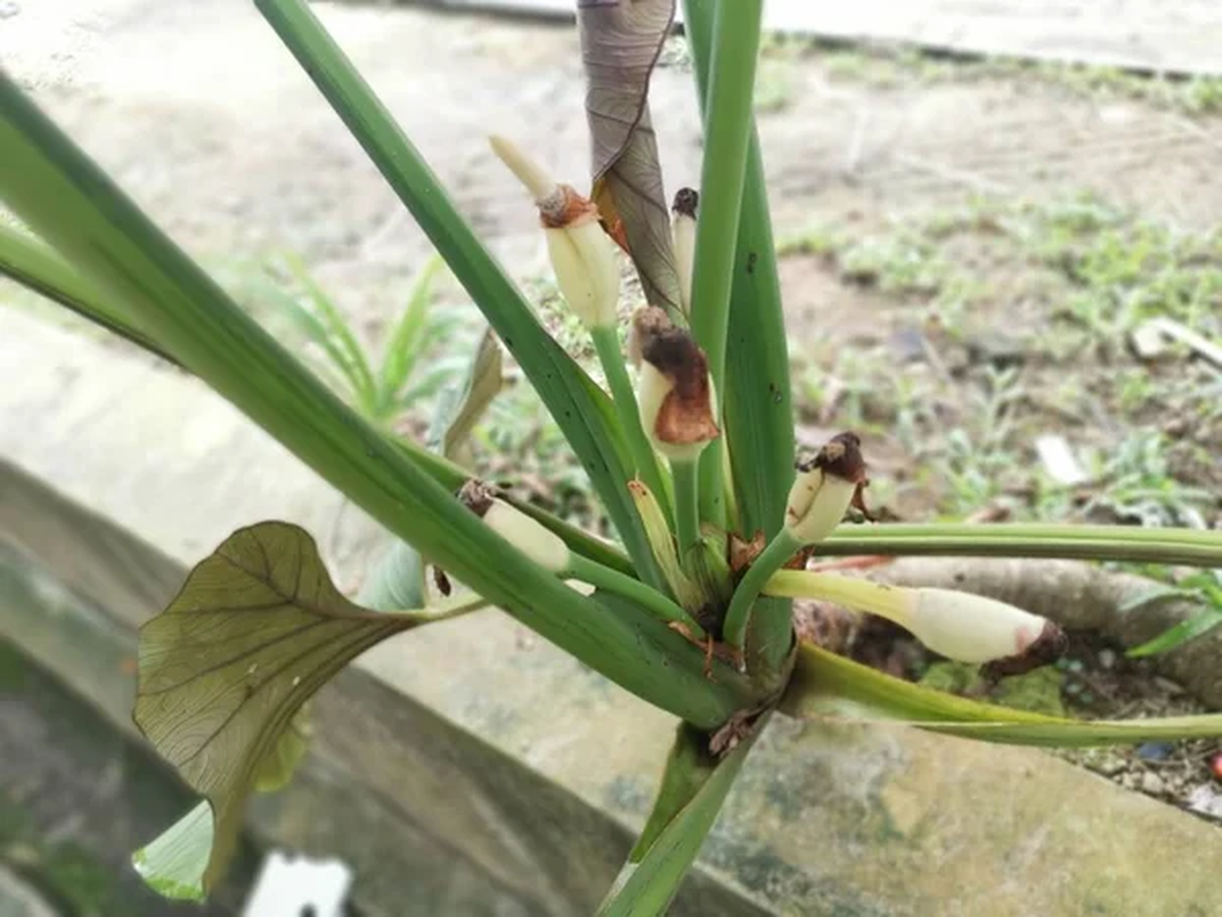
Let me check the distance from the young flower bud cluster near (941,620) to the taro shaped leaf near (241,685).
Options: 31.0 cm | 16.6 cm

31.0 cm

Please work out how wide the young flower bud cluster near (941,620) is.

2.6 cm

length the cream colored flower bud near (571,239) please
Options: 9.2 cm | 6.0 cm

9.2 cm

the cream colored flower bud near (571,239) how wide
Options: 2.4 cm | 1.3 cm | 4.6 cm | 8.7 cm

2.4 cm

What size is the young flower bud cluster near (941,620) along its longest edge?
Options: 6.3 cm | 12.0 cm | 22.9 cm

12.0 cm

